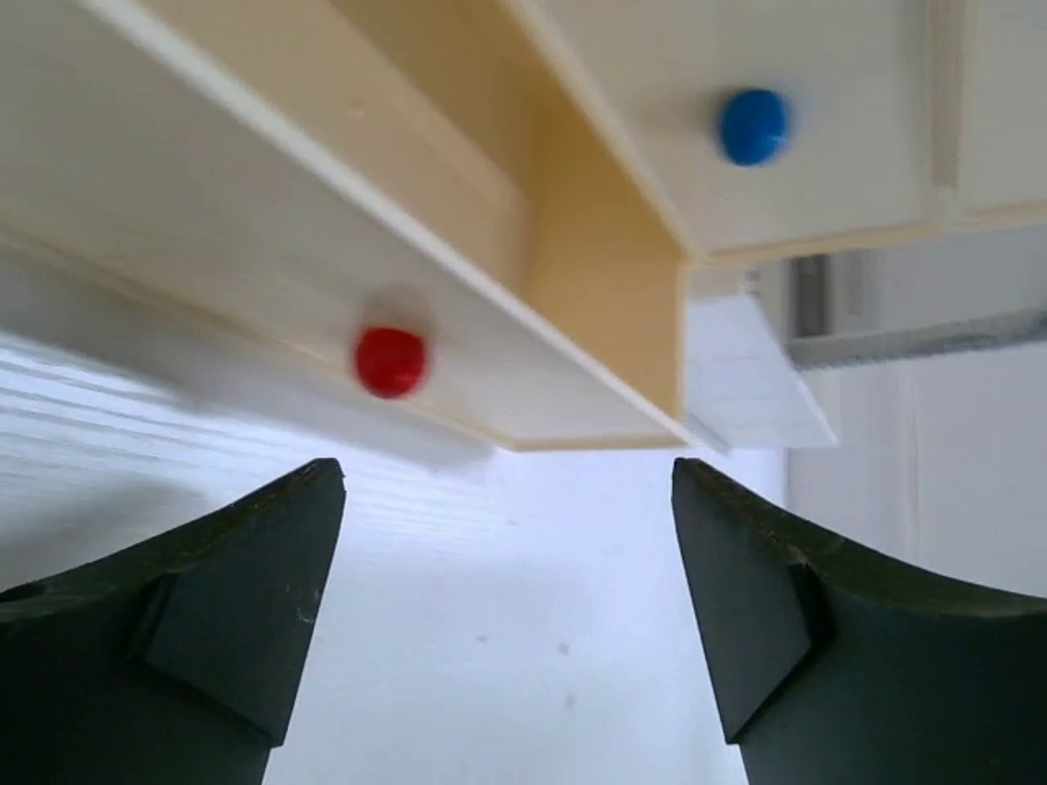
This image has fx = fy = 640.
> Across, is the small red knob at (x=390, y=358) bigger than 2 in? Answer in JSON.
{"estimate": false}
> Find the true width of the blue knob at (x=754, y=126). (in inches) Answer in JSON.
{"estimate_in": 0.7}
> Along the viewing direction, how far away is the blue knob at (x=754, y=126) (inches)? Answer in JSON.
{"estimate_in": 6.3}
